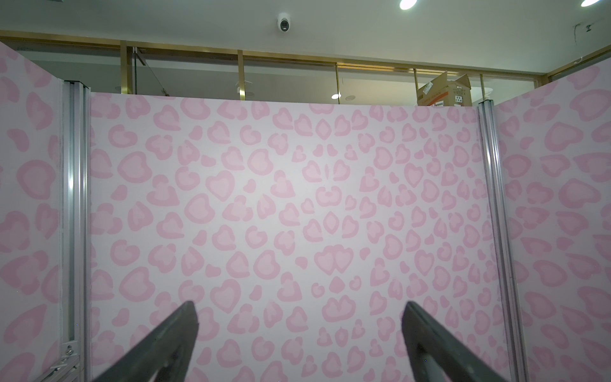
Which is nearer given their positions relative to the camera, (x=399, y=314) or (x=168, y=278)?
(x=168, y=278)

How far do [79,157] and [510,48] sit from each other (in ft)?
11.821

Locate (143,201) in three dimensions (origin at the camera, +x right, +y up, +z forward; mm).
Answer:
(-369, -24, 515)

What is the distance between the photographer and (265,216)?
0.586 metres

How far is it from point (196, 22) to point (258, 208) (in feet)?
6.084

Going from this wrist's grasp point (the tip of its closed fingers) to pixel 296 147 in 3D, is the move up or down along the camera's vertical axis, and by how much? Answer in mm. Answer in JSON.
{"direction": "up", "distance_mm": 168}

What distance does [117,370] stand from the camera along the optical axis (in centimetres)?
6.1

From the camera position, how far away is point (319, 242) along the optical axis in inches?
24.23

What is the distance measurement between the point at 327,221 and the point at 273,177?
0.195 metres

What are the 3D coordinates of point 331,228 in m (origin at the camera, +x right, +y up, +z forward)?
(0.099, -0.103, 0.627)

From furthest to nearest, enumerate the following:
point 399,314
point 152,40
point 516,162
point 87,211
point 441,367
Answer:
point 152,40
point 516,162
point 399,314
point 87,211
point 441,367

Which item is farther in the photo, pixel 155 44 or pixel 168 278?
pixel 155 44

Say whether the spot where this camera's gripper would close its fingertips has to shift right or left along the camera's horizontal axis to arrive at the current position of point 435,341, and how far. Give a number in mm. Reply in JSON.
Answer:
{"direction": "right", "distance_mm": 47}

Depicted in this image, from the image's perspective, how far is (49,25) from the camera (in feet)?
5.256

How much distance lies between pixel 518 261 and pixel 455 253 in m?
0.205

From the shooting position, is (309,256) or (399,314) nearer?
(309,256)

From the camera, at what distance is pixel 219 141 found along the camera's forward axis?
1.872ft

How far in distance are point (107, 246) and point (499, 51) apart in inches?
140.98

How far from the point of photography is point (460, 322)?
68.7cm

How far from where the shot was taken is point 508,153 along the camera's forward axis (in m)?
0.712

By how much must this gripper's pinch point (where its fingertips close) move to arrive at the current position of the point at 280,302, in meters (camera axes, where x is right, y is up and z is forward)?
(-0.044, -0.228, 0.478)

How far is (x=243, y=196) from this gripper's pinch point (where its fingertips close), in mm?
505

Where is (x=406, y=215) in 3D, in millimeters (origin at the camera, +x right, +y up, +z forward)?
(352, -75, 686)

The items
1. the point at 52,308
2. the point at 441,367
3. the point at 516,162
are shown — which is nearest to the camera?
the point at 441,367

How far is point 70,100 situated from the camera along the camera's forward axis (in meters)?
0.465

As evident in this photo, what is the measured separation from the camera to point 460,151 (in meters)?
0.745

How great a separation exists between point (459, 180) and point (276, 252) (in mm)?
662
